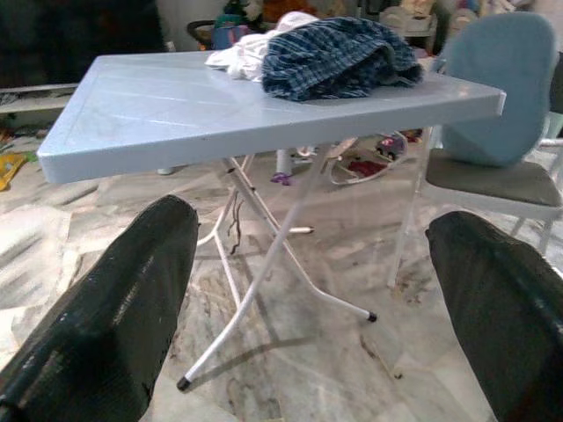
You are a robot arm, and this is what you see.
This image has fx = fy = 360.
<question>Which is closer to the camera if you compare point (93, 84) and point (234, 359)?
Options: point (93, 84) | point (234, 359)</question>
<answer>point (93, 84)</answer>
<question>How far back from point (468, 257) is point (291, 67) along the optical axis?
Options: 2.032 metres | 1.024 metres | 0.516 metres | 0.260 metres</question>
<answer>0.516 metres</answer>
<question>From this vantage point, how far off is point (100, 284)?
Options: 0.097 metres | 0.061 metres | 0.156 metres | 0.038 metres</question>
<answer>0.061 metres</answer>
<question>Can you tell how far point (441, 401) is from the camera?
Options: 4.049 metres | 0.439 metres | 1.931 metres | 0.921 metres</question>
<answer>0.921 metres</answer>
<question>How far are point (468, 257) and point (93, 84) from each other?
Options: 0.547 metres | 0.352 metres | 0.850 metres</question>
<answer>0.850 metres</answer>
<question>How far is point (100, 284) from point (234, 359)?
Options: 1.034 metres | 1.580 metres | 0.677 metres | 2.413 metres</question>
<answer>1.034 metres</answer>
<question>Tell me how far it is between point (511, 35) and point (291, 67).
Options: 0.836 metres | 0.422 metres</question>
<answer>0.836 metres</answer>
